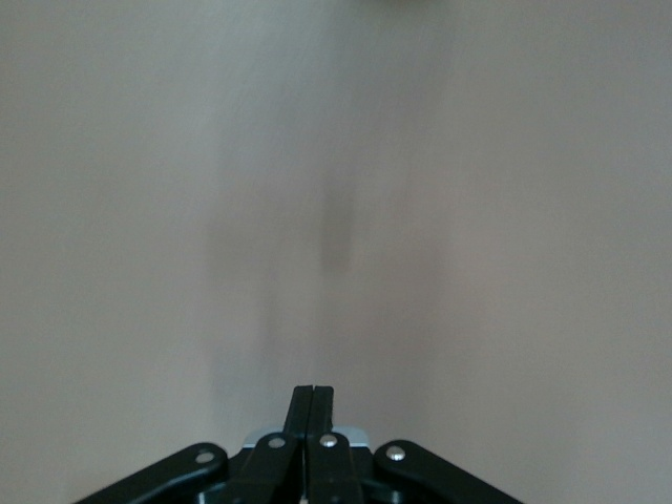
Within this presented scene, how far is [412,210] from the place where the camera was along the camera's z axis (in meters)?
0.22

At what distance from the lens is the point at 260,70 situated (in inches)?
7.48

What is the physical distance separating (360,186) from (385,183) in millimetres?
13

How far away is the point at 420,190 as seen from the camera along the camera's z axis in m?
0.21

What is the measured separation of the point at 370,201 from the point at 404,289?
5.4 centimetres

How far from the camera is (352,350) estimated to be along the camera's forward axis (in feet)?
0.75

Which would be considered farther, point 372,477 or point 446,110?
point 446,110

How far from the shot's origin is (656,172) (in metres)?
0.23

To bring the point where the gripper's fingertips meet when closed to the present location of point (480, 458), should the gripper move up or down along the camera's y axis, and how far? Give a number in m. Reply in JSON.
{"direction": "down", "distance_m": 0.067}

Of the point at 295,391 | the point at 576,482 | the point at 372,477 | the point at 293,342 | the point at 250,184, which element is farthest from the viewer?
the point at 576,482

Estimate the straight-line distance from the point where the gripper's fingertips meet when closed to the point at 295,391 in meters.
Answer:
0.01

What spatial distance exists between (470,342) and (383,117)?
0.14m

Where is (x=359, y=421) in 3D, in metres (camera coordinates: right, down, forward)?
(0.012, 0.097, 0.238)

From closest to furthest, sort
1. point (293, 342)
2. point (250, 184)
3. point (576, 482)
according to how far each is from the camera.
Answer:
point (250, 184), point (293, 342), point (576, 482)

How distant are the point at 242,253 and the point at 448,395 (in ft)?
0.49

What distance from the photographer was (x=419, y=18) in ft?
0.64

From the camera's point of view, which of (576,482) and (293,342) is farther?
(576,482)

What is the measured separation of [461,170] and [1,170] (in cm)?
22.3

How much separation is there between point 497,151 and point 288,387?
17.2 cm

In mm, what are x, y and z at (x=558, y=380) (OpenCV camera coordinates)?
(138, 78, 255)

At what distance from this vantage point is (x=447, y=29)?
197 mm

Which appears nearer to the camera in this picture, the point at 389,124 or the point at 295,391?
the point at 295,391

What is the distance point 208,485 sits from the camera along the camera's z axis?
10.4cm

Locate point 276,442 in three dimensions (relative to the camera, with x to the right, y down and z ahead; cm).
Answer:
(-1.8, 5.4, 11.7)

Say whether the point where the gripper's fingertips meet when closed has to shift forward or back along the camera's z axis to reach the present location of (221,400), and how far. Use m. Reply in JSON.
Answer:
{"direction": "forward", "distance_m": 0.059}

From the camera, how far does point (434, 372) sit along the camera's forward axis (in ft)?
0.79

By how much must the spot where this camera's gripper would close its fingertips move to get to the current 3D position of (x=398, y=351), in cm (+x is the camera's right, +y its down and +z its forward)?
(4.4, -0.8, 7.1)
